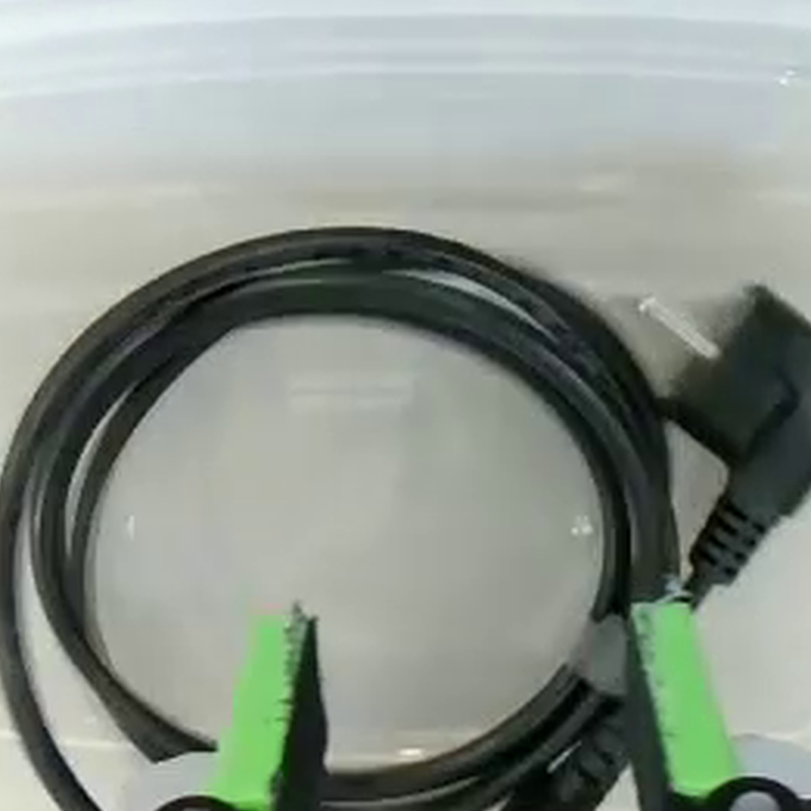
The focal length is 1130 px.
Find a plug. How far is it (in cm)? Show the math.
Location: (762, 402)
Edges: (675, 393), (804, 495)
Size in pixels = √((804 - 675)² + (495 - 393)²) = 164 px
Actual size ≈ 3.7 cm
Depth = focal length · actual size / size in pixels = 1130 · 3.7 / 164 = 25.5 cm
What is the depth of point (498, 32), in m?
0.179
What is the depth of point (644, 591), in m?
0.249
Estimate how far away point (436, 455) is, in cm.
27.0
